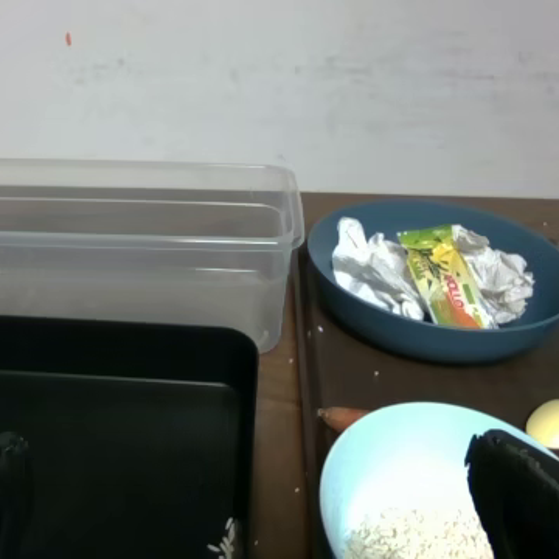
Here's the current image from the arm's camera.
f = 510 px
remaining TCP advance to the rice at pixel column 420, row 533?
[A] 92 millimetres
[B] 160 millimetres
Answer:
[A]
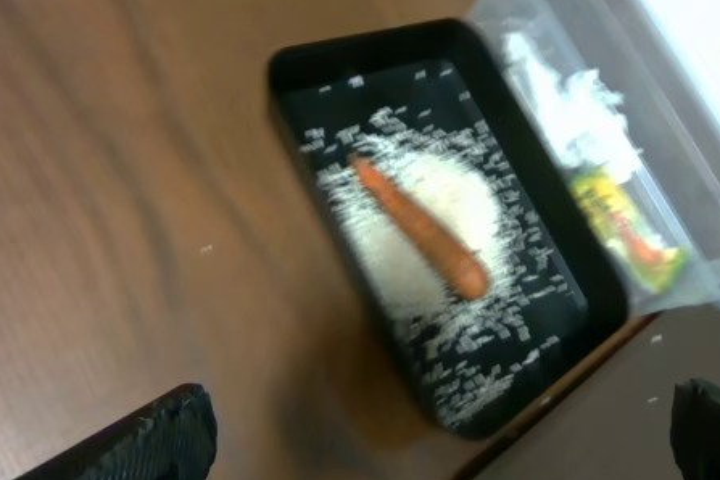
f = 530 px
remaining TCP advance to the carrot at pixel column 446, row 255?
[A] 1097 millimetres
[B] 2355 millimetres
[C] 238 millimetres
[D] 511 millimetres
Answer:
[C]
